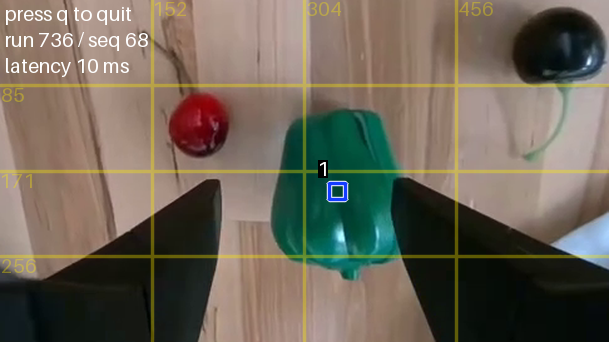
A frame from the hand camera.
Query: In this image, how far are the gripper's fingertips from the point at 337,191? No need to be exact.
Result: 0.02 m
